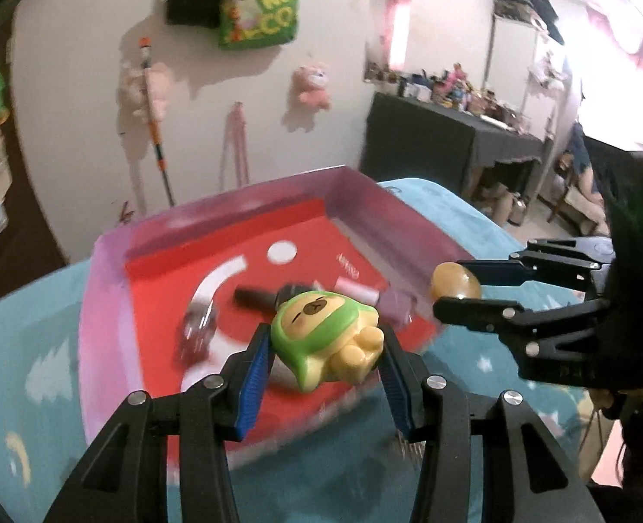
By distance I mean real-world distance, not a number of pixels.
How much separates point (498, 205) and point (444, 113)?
3.609 ft

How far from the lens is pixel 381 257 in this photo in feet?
1.034

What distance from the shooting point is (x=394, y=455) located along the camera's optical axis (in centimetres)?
15.2

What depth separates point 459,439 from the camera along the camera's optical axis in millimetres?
48

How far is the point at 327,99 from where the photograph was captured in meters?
1.123

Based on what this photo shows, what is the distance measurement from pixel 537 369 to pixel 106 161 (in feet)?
4.393

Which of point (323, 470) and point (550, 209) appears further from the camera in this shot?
point (550, 209)

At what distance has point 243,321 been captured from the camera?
23.5 cm

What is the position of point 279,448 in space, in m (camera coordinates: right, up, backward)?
(-0.030, -0.131, -0.153)

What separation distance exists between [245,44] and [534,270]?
1.122 meters

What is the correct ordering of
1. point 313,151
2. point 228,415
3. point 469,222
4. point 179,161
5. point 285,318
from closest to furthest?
point 228,415
point 285,318
point 469,222
point 179,161
point 313,151

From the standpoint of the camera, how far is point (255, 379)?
3.31 inches

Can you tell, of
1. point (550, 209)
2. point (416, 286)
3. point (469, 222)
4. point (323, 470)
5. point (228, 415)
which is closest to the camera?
point (228, 415)

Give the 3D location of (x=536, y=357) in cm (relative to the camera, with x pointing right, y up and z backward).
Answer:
(9.7, -4.3, -8.7)

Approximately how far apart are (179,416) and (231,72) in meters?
1.249

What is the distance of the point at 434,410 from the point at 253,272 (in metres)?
0.241

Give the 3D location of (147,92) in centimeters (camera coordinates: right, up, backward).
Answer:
(-66.2, 64.7, -70.6)

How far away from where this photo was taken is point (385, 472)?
142mm

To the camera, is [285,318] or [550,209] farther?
[550,209]

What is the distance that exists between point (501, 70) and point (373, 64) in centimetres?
136.6

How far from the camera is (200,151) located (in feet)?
3.442

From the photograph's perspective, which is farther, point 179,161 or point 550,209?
point 550,209

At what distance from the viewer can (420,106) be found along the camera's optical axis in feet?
3.600
